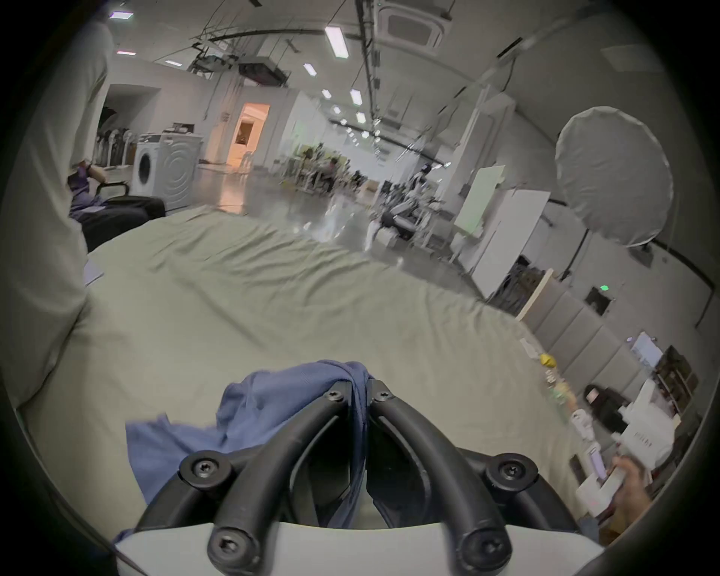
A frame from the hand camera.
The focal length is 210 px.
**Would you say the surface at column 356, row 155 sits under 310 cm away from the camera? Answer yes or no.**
no

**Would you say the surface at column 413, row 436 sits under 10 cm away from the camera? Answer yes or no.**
yes

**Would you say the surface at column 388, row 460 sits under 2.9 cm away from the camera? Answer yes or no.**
no

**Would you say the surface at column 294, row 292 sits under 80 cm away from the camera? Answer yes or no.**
yes

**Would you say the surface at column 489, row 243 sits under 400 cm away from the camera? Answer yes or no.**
yes

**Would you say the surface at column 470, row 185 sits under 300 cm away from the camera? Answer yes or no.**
no

